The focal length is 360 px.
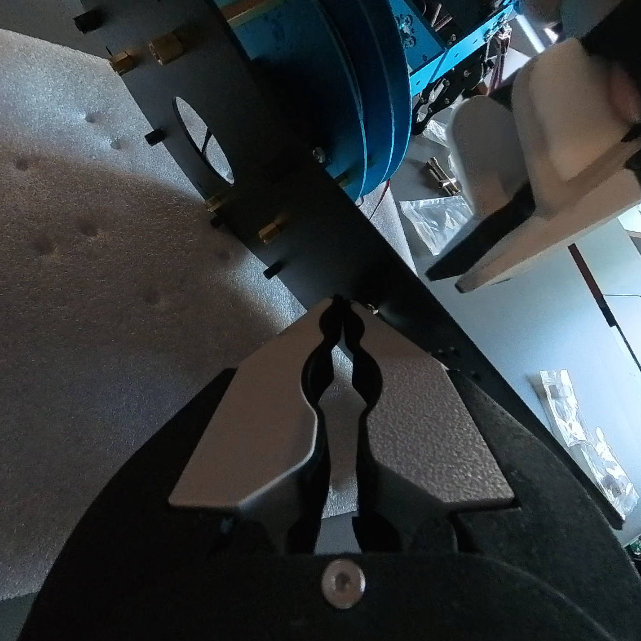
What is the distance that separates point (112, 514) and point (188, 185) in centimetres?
22.6

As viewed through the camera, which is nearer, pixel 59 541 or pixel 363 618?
pixel 363 618

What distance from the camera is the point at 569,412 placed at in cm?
28.8

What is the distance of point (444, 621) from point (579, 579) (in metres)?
0.023

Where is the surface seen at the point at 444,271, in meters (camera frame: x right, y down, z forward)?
(0.056, -0.021, 0.158)

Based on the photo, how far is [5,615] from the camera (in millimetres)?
136

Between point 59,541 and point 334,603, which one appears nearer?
point 334,603

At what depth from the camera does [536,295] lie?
0.348 meters

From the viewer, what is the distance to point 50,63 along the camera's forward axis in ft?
0.822

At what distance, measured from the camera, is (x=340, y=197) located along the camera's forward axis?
10.4 centimetres

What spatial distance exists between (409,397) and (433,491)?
0.080 ft

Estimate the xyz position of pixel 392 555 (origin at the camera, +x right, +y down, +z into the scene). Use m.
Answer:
(0.011, 0.035, 0.051)

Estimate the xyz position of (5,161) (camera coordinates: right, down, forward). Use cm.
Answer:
(-16.8, -8.5, 21.2)

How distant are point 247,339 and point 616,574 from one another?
188mm

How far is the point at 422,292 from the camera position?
0.341 feet

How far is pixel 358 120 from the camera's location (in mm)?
143

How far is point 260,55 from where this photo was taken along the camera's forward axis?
16.5cm

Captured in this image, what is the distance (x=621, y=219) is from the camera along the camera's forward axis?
1.517m

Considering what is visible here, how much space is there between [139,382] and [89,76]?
21.6cm
